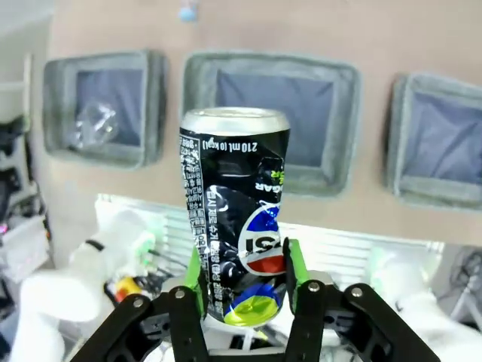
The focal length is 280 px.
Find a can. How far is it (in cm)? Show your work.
Position in the image: (237, 204)
Edges: (189, 215), (276, 218)
Size in the image = √((276 - 189)² + (218 - 215)²) = 87 px
True size ≈ 3.7 cm
Depth = focal length · true size / size in the image = 280 · 3.7 / 87 = 11.9 cm
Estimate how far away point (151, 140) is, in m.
0.490
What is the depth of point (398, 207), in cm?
49.0
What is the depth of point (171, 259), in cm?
80.8
